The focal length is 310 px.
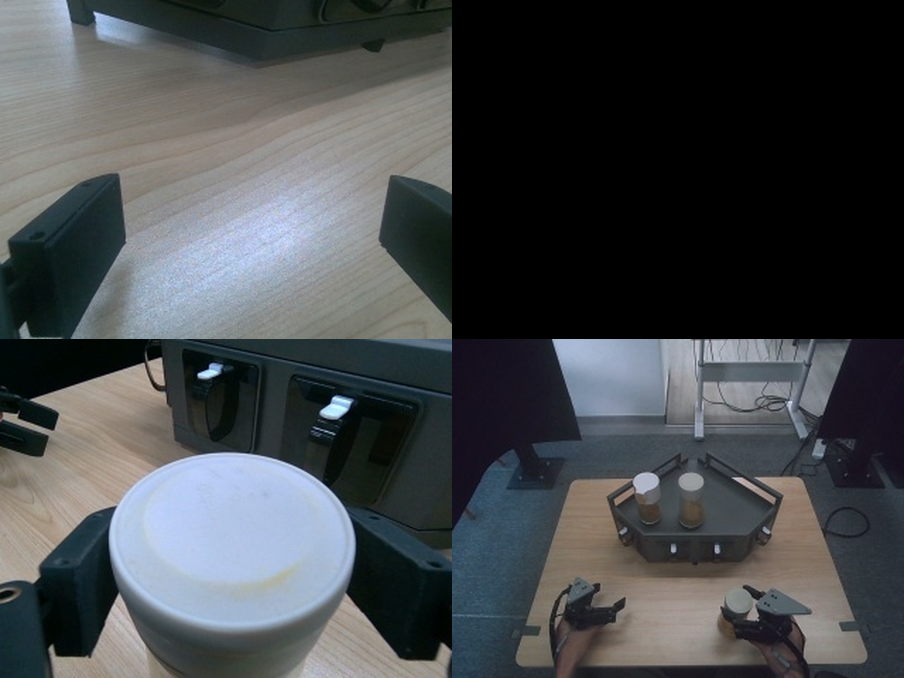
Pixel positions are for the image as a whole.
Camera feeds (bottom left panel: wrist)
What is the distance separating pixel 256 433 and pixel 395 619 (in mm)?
179

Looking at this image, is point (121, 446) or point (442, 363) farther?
point (121, 446)

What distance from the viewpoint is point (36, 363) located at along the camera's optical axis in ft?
3.276

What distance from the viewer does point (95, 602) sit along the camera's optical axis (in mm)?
70

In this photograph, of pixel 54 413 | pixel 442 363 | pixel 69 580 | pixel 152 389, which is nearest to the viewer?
pixel 69 580

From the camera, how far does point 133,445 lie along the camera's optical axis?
320 millimetres

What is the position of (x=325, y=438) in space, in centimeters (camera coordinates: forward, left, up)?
(16.7, -5.2, 3.7)

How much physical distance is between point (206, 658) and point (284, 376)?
0.180 meters

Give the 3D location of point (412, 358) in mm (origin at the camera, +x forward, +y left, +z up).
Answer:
(148, -86, 70)

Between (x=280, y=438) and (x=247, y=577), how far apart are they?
17.6cm

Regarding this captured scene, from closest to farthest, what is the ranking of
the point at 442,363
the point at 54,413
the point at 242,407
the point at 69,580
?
the point at 69,580 → the point at 442,363 → the point at 242,407 → the point at 54,413

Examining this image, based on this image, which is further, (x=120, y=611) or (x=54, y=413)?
(x=54, y=413)

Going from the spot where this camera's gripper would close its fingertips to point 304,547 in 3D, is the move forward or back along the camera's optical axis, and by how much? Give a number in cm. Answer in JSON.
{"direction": "back", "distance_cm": 4.7}

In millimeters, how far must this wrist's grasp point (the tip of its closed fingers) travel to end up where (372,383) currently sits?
114

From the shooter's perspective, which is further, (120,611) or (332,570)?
(120,611)

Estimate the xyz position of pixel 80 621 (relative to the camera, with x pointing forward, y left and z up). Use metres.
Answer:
(0.064, 0.031, -0.024)

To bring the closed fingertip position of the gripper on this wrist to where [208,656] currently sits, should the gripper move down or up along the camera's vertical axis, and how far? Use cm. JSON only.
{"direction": "down", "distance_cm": 2.0}

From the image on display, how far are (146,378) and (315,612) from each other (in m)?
0.507

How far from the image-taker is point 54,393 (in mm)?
442

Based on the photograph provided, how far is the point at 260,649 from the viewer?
55 mm

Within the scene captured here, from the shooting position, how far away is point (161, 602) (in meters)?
0.055

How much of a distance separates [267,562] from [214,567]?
11mm

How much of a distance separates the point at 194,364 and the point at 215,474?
184 mm

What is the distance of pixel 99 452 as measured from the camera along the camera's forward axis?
12.20 inches

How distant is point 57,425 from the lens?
0.359 m

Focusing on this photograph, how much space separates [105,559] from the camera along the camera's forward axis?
0.248 feet

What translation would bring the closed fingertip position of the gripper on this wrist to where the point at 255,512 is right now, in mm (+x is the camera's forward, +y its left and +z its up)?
(-41, -6, 6)
